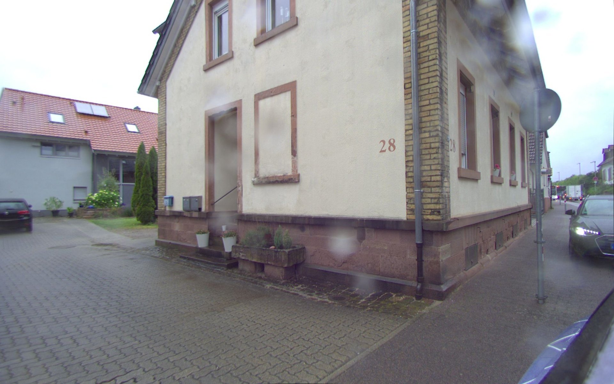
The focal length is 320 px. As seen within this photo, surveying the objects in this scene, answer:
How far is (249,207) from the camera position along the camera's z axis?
7.59 meters

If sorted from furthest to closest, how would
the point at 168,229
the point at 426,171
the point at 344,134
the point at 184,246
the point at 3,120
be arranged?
the point at 3,120, the point at 168,229, the point at 184,246, the point at 344,134, the point at 426,171

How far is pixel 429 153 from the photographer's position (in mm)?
4793

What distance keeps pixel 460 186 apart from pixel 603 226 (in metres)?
3.64

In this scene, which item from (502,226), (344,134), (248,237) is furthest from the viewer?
(502,226)

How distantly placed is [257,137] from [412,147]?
3683 mm

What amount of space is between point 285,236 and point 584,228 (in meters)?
6.37

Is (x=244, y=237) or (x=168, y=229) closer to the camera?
(x=244, y=237)

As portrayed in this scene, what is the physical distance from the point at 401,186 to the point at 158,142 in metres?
8.67

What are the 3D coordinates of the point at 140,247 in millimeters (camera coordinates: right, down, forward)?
(-5299, 1850, 10371)

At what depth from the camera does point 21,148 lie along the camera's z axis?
22.6m

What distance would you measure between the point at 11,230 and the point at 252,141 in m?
14.3

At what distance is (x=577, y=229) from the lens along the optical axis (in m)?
6.89

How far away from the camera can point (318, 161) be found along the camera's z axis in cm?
626

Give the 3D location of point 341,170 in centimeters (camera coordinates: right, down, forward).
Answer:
(71, -32, 588)

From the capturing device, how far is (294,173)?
6.59 meters

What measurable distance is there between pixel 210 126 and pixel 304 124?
3.55 m

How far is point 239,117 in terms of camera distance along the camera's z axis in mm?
7868

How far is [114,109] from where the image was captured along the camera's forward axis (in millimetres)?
30423

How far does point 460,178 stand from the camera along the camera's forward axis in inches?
218

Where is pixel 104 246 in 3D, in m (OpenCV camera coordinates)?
(-6.84, 1.93, 10.93)

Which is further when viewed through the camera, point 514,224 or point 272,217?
point 514,224

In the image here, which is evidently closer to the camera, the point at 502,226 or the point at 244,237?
the point at 244,237
